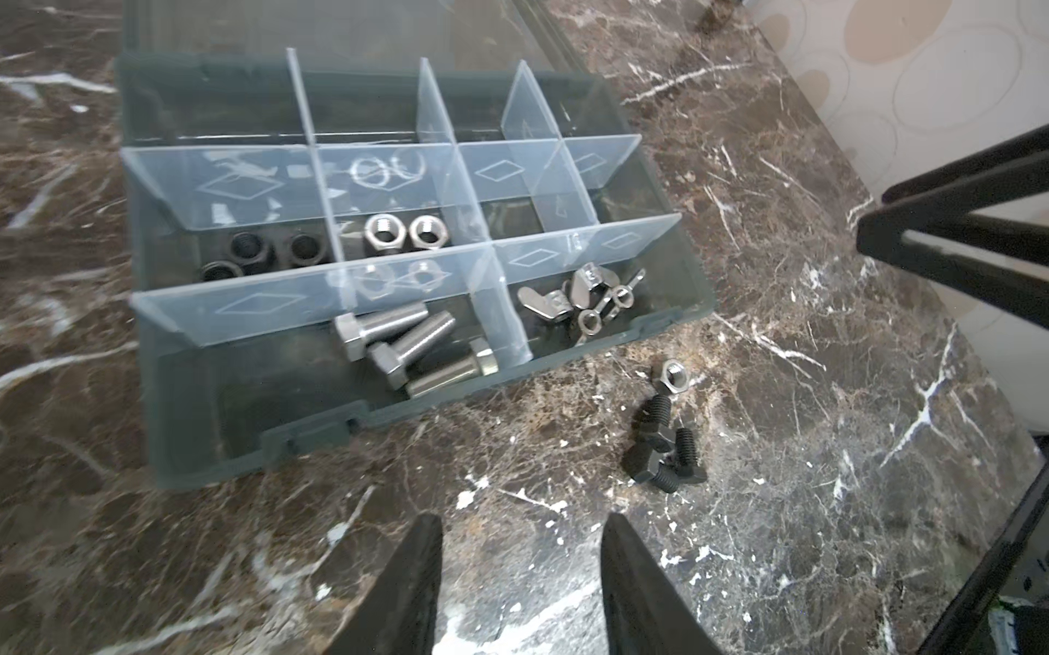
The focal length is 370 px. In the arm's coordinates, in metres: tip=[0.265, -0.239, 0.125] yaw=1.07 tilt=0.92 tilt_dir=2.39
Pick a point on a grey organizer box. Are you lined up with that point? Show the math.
Grey organizer box: at (253, 389)
Where the gripper would land if lowered straight down: (448, 520)
Error right in the image ~ -0.104 m
Error up in the image ~ 0.058 m
Image right, in the arm's axes = (cos(yaw), sin(yaw)) = (cos(1.07), sin(1.07)) = (0.480, 0.877)
Image up, in the arm's axes = (-sin(yaw), cos(yaw)) = (-0.877, 0.480)
Move = error right * image right + error up * image up = -0.104 * (0.480, 0.877) + 0.058 * (-0.877, 0.480) = (-0.101, -0.063) m
Goal = tip + move = (0.265, -0.239) + (-0.101, -0.063) = (0.164, -0.302) m
Distance to move = sqrt((-0.101)**2 + (-0.063)**2) = 0.119 m
Lined up (within 0.02 m)? 0.119 >= 0.02, so no
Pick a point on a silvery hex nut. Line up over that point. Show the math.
Silvery hex nut: at (384, 228)
Where the gripper would land if lowered straight down: (448, 520)
Error right in the image ~ -0.054 m
Error up in the image ~ 0.157 m
Image right, in the arm's axes = (cos(yaw), sin(yaw)) = (cos(1.07), sin(1.07)) = (0.480, 0.877)
Image up, in the arm's axes = (-sin(yaw), cos(yaw)) = (-0.877, 0.480)
Move = error right * image right + error up * image up = -0.054 * (0.480, 0.877) + 0.157 * (-0.877, 0.480) = (-0.164, 0.028) m
Goal = tip + move = (0.265, -0.239) + (-0.164, 0.028) = (0.101, -0.211) m
Distance to move = sqrt((-0.164)**2 + 0.028**2) = 0.166 m
Already lined up (within 0.02 m)? 0.166 >= 0.02, so no
